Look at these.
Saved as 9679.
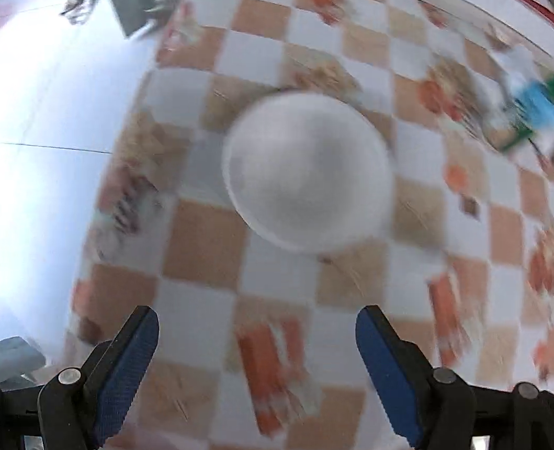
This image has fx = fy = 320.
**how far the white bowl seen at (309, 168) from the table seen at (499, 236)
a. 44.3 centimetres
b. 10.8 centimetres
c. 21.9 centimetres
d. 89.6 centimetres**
c

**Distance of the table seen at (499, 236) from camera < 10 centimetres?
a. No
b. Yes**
a

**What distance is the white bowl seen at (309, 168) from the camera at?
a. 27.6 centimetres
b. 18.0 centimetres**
a

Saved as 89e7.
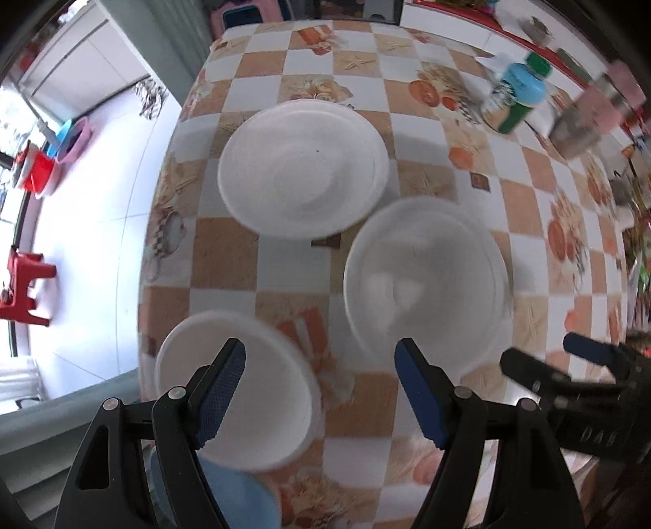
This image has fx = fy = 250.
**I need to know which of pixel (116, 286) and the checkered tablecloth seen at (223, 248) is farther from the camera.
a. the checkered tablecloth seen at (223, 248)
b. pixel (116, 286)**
b

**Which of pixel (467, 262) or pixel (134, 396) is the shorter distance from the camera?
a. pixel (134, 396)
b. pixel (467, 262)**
b

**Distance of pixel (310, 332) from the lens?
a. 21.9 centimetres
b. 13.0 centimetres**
a

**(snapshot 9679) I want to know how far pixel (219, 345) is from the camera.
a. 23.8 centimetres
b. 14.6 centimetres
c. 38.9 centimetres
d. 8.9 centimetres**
a

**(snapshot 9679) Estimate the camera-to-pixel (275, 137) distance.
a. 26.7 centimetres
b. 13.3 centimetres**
a

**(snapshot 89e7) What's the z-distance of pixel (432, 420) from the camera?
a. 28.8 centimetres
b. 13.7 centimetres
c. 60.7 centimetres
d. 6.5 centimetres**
d

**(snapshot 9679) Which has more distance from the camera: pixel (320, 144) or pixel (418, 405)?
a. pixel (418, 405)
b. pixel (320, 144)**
b

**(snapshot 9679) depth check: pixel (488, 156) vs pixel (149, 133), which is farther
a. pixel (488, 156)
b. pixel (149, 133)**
a

